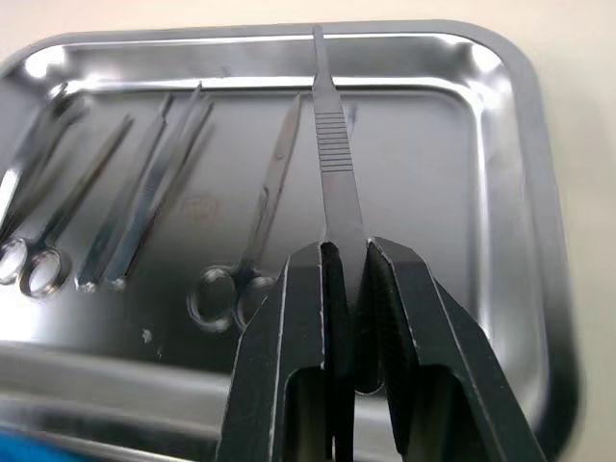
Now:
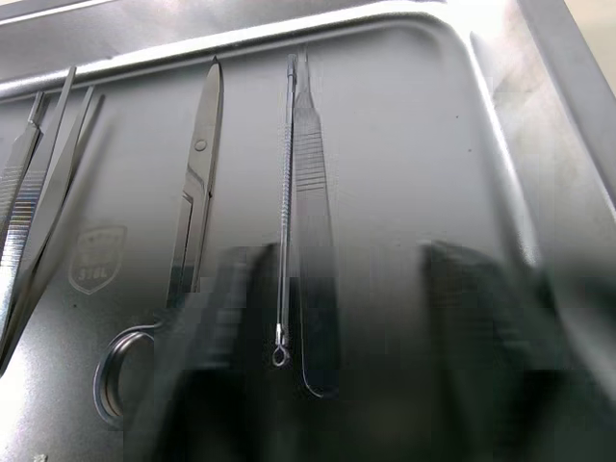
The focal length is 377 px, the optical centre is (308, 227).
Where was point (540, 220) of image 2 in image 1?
[509, 241]
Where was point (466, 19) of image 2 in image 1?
[491, 92]
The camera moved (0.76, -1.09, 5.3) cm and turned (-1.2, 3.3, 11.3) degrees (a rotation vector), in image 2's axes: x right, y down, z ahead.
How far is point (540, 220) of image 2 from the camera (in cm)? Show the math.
Match in image 1: (509, 241)
Lens distortion: small
Without the rotation = (509, 241) rotated by (1.2, -3.3, -11.3) degrees = (480, 196)
Disparity in x = 480 − 540 = -60 px
Pixels from centre = 480 − 308 = 172 px
Depth = (focal length × move right − pixels from centre × move ahead) ÷ disparity = (377 × 0.76 − 172 × 5.3) ÷ (-60) = (286.52 − 911.6) ÷ (-60) = -625.08 ÷ (-60) = 10.4 cm
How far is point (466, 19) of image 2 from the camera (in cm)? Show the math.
Match in image 1: (491, 92)
Lens distortion: small
Without the rotation = (491, 92) rotated by (1.2, -3.3, -11.3) degrees = (436, 56)
Disparity in y = 56 − 19 = 37 px
Pixels from centre = 56 − 227 = -171 px
Depth = (focal length × move down − pixels from centre × move ahead) ÷ disparity = (377 × (-1.09) − (-171) × 5.3) ÷ 37 = (-410.93 − (-906.3)) ÷ 37 = 495.37 ÷ 37 = 13.4 cm
